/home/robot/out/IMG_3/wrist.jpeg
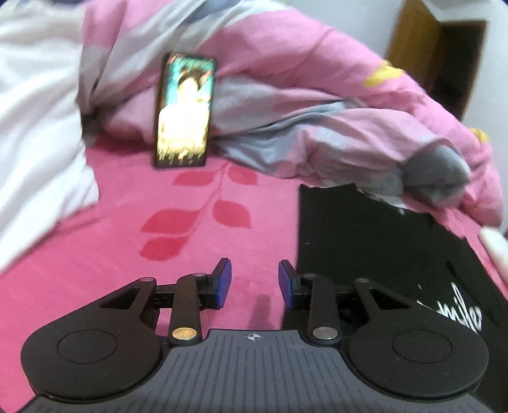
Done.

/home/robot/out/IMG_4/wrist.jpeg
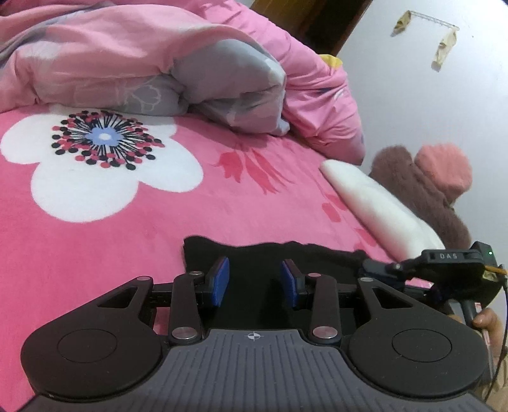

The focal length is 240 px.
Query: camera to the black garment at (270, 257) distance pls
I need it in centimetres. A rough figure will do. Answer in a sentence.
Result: The camera is 17 cm from the black garment at (270, 257).
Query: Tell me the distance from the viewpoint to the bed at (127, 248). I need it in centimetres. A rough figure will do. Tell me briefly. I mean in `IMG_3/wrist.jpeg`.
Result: Roughly 17 cm.
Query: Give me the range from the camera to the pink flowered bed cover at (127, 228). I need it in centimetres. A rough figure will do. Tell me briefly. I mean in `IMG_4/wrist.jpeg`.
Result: 15 cm, roughly.
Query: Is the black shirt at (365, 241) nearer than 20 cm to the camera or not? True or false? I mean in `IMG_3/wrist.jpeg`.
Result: False
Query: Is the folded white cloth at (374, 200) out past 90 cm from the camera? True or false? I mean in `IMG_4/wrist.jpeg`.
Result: False
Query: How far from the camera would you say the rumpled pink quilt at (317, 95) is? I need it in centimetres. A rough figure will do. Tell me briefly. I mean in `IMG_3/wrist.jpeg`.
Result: Roughly 33 cm from the viewpoint.
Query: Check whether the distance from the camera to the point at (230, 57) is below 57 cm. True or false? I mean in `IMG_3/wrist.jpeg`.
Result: True
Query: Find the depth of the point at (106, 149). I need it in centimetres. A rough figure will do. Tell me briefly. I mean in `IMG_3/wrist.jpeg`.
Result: Approximately 28 cm.
